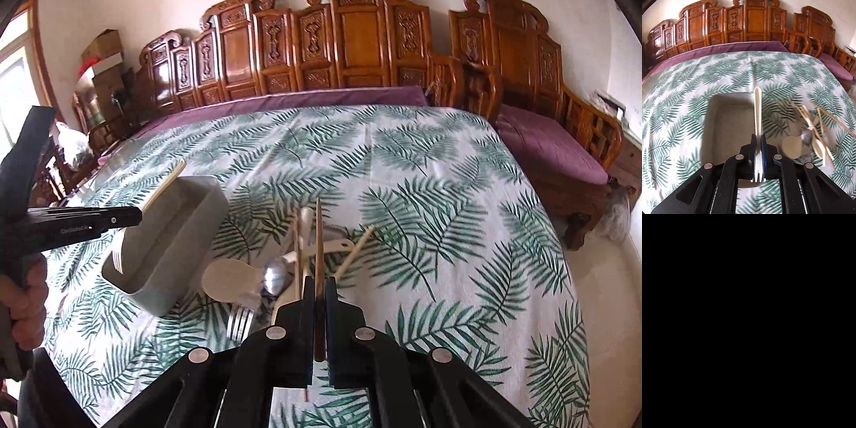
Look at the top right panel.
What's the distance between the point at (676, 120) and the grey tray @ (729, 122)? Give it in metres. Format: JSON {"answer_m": 0.185}
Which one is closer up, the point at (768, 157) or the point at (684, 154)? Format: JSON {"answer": "point at (768, 157)"}
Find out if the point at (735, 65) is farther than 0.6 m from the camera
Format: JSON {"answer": false}
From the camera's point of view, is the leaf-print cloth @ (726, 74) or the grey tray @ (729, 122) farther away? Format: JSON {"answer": "leaf-print cloth"}
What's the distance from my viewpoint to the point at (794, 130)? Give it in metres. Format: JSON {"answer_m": 0.241}
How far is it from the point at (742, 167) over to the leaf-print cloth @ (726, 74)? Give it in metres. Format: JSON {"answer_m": 0.373}
